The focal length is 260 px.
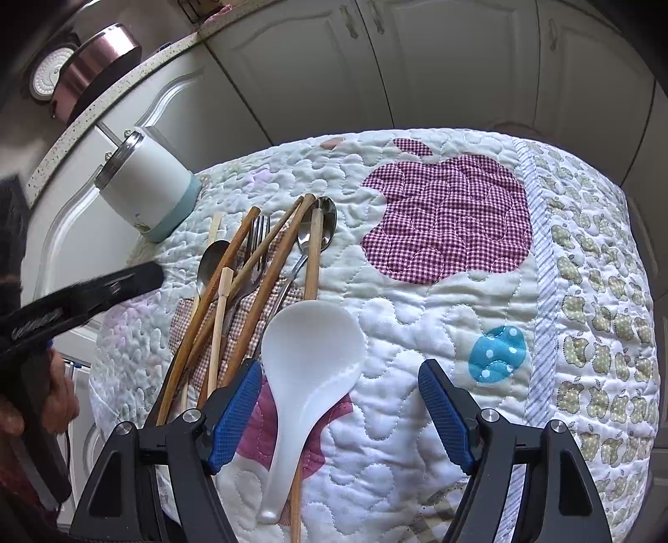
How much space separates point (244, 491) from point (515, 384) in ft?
0.57

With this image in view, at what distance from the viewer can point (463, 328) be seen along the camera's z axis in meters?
0.12

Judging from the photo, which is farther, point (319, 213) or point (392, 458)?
point (319, 213)

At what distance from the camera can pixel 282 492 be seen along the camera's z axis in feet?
0.36

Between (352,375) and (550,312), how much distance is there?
120 millimetres

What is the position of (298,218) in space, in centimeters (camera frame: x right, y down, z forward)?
(-2.8, -5.8, 18.6)

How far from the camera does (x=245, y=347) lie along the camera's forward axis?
16.2 cm

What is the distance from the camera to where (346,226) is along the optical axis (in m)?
0.18

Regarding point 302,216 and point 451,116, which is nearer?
point 302,216

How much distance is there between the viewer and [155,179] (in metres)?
0.21

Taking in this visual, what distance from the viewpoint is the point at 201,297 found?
19.4cm

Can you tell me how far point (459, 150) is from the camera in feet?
0.55

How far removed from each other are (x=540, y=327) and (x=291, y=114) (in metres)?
0.90

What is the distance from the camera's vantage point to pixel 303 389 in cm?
12.2

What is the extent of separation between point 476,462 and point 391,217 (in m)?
0.15

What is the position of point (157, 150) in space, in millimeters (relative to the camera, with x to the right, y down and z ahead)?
(-206, -169, 209)

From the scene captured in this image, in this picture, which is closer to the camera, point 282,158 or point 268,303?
point 268,303

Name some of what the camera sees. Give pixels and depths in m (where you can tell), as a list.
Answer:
- pink pot [100, 63]
- white soup spoon [309, 355]: 0.127 m
- cloth [439, 318]: 0.132 m
- fork [257, 242]: 0.191 m
